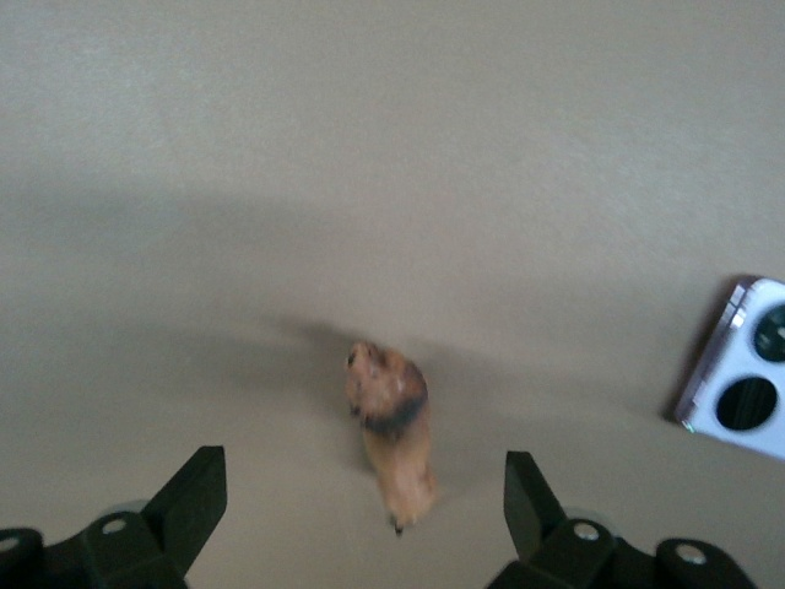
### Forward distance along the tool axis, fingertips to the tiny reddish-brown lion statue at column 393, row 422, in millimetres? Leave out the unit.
23

